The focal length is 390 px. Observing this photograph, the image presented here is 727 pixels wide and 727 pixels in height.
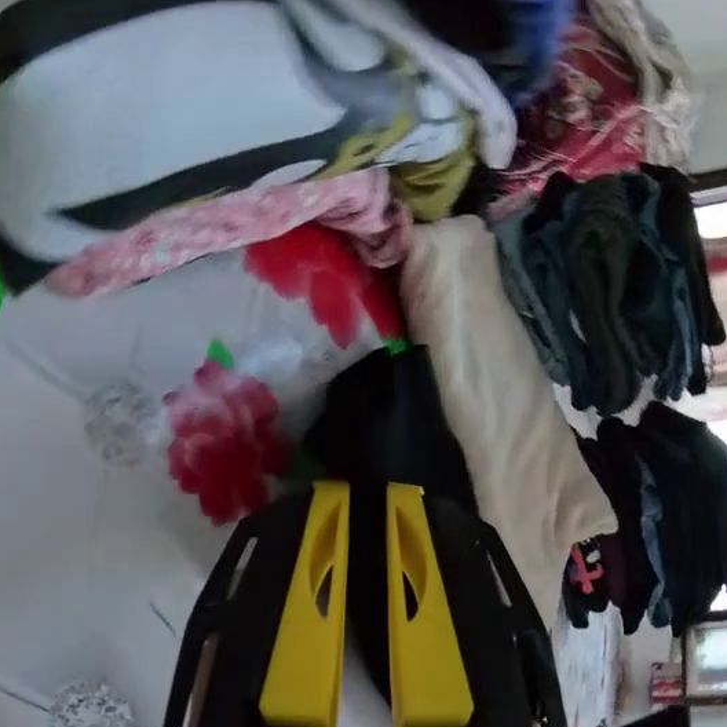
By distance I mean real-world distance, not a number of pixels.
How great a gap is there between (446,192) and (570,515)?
1.463 feet

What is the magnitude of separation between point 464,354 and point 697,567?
0.528 metres

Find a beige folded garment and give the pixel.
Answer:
[488,405]

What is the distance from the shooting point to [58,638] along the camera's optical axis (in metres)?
0.083

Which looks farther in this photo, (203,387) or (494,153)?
(494,153)

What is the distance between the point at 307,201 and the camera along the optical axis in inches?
7.57

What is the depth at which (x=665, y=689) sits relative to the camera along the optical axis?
115.5 centimetres

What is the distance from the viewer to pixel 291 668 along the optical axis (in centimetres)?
5.4

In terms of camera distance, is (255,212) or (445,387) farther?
(445,387)

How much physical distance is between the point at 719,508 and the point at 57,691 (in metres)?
0.700

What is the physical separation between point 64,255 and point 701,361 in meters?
0.696

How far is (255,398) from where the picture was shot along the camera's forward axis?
194 mm

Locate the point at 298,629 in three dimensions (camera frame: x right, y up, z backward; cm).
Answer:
(-1.4, -5.1, -6.3)

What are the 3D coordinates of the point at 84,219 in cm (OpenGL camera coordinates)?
(-6.8, 4.1, -8.3)

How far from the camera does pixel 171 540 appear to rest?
13.2cm

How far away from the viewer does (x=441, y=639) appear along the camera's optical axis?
2.36 inches

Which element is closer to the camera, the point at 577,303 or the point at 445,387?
the point at 445,387

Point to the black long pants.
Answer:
(391,424)

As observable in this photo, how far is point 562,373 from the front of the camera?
0.573 metres
